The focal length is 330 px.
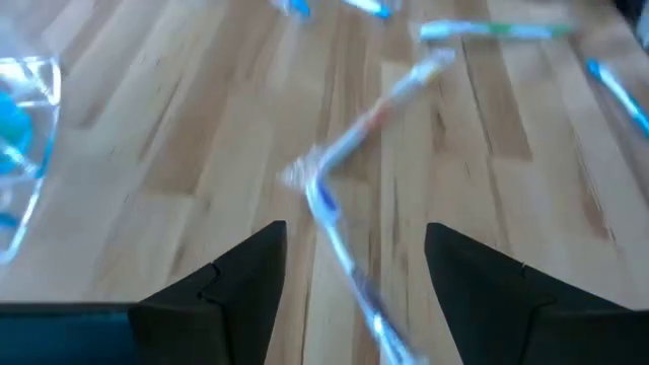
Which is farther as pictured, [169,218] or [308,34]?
[308,34]

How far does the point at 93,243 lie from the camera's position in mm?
203

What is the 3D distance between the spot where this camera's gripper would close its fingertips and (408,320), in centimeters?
11.8

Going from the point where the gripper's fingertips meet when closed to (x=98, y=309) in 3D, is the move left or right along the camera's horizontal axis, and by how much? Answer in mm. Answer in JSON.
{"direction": "left", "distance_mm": 35}

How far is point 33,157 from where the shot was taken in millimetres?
227

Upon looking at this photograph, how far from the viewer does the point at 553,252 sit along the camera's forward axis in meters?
0.235

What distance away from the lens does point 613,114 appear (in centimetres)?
31.9

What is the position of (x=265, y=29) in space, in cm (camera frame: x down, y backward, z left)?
(-15.5, -32.6, 6.1)

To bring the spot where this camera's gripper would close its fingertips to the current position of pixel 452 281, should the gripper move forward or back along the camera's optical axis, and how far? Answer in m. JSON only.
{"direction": "back", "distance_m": 0.022}

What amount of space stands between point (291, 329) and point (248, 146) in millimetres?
136

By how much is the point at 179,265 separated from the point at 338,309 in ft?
0.333

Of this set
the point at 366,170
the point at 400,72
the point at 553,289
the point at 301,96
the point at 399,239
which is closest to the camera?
the point at 553,289

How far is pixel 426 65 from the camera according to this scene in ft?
1.070

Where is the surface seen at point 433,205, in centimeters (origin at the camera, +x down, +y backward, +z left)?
(1.5, -24.5, -8.0)

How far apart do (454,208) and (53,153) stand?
0.294m

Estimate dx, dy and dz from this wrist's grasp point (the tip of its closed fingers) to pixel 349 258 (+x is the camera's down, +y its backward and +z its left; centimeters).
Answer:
(2.7, -10.1, -0.5)

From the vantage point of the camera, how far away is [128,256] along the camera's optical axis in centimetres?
20.2

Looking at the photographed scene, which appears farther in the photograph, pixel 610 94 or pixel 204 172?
pixel 610 94

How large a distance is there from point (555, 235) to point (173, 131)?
299 millimetres

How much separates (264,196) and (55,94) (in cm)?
19.0

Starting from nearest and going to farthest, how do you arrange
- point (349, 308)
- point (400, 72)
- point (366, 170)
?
point (349, 308)
point (366, 170)
point (400, 72)

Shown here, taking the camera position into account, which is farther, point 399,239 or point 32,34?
point 32,34

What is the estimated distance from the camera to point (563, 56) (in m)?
0.360

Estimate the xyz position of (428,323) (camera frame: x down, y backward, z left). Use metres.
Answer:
(0.085, -0.200, -0.063)

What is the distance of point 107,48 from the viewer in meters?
0.289

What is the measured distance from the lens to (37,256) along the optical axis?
7.71 inches

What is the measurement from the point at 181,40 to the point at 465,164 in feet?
0.917
